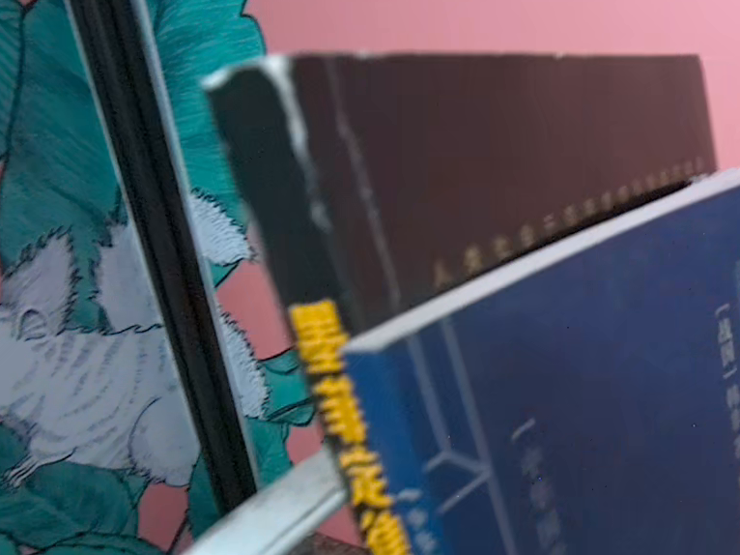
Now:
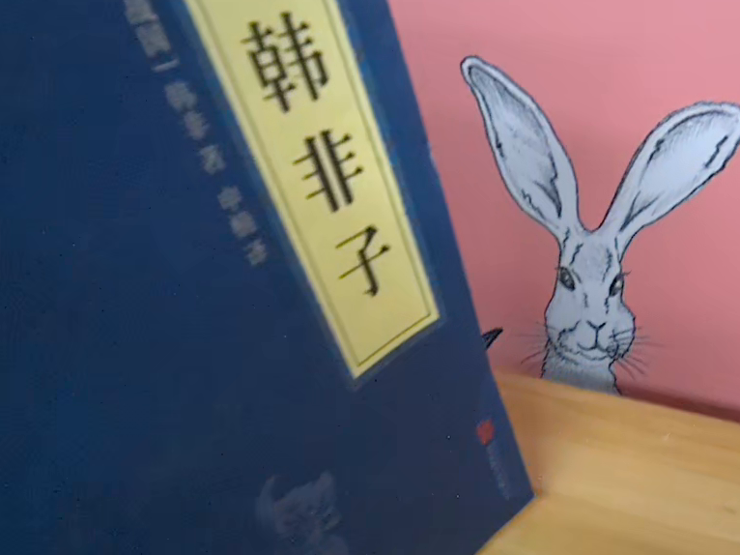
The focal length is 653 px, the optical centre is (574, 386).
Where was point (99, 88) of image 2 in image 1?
[700, 398]
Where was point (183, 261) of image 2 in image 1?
[719, 541]
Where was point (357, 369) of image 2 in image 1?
out of view
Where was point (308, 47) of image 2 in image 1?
out of view
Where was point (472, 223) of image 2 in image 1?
hidden
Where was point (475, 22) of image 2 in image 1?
hidden
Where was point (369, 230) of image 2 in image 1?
out of view
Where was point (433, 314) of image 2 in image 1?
out of view
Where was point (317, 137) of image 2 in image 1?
out of view
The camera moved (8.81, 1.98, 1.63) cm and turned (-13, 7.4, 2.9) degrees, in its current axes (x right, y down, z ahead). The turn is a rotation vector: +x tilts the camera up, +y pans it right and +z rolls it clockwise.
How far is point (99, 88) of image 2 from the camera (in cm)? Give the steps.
Same point in image 1: (700, 398)
Lens distortion: small, but non-square pixels can throw off triangulation
Estimated depth ~ 11.0 cm
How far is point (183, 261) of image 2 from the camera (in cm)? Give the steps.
Same point in image 1: (719, 541)
Lens distortion: small, but non-square pixels can throw off triangulation
Estimated depth ~ 12.5 cm
